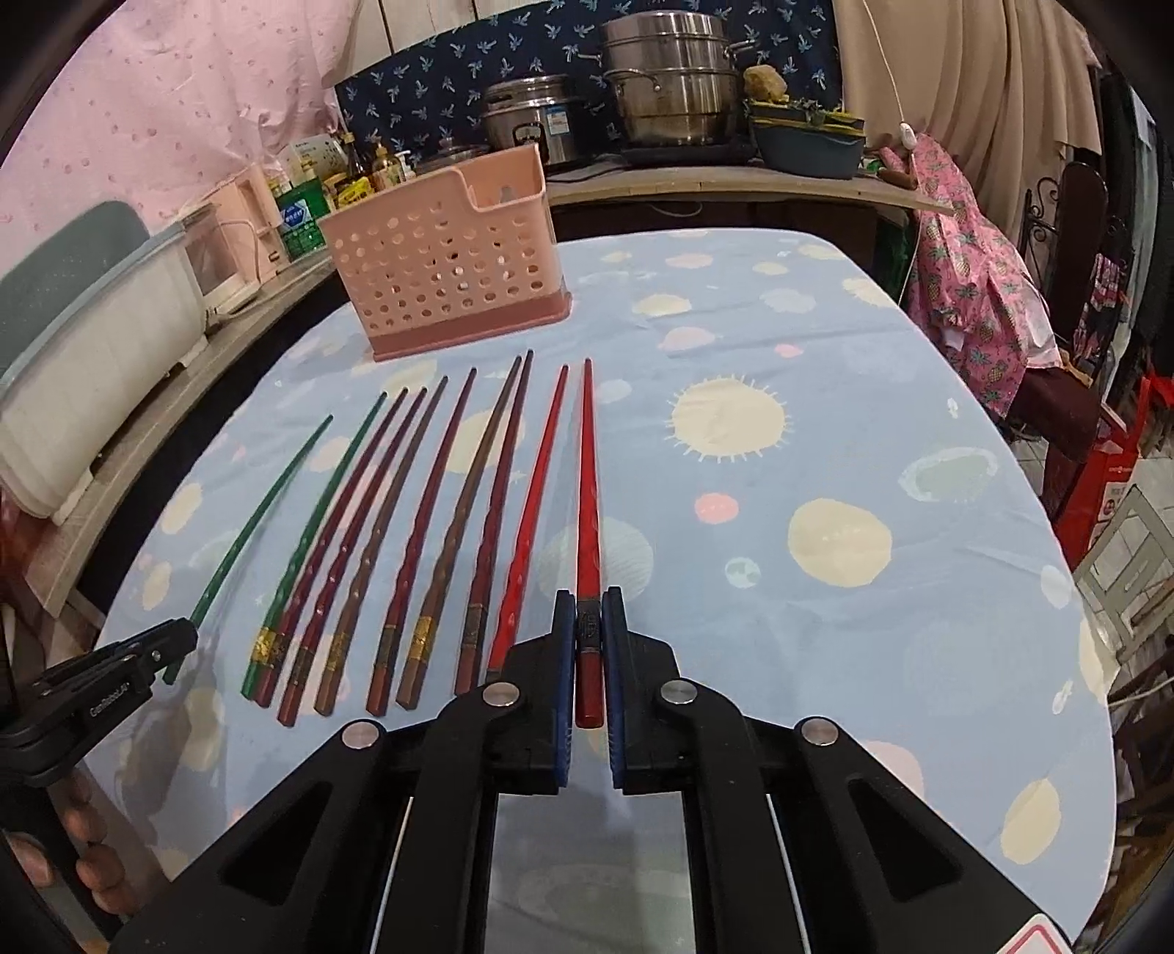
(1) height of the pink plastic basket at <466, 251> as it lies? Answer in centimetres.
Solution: 13.2 centimetres
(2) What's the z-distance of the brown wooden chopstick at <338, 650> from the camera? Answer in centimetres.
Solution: 17.3 centimetres
